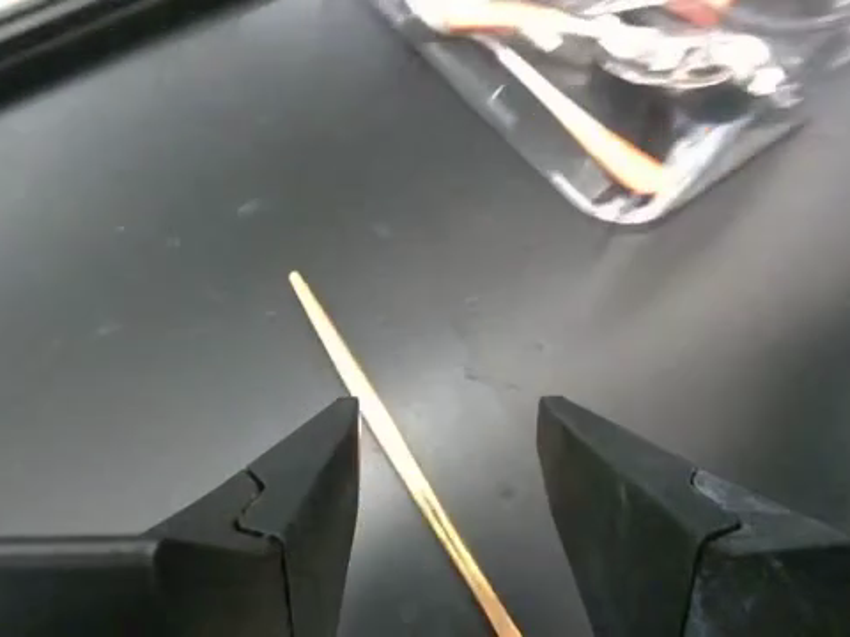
Operator: Find the gripper displacement, left-right and up-down in the camera view, that aligns it with the thin gold knife located at (376, 425). Give it in metres.
Robot: left: 0.018 m, then down: 0.047 m
Operator: How far forward must the end effector still travel before its fingertips draw level with the thin gold knife located at (376, 425)? Give it in metres.
Robot: approximately 0.081 m
